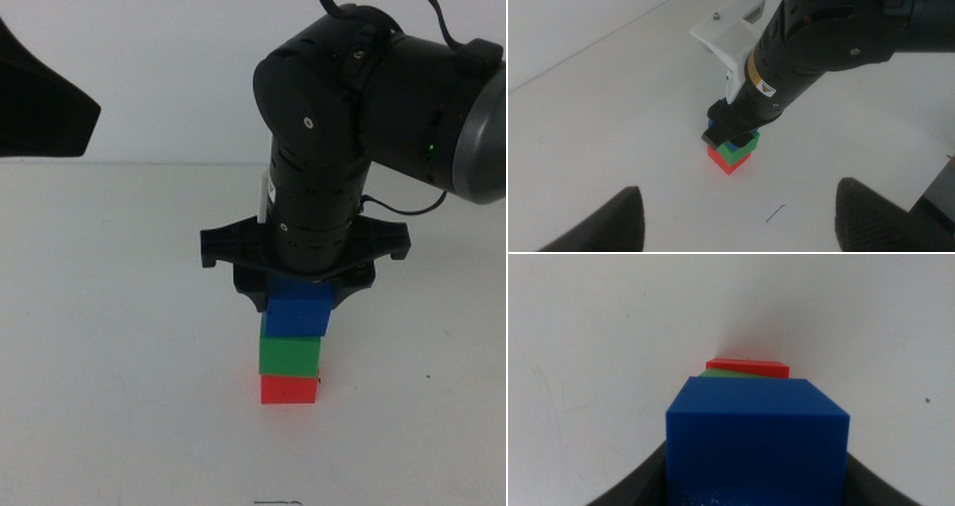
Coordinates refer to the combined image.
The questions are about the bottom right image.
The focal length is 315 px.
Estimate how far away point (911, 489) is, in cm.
23.4
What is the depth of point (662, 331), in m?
0.23
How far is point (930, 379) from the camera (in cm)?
22.6
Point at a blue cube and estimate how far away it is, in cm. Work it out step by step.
Location: (756, 437)
Edges: (666, 441), (846, 441)
Span in the image = 846 - 666 = 180 px
True span: about 5.0 cm
Distance = focal length * true span / span in the image = 315 * 5.0 / 180 = 8.8 cm
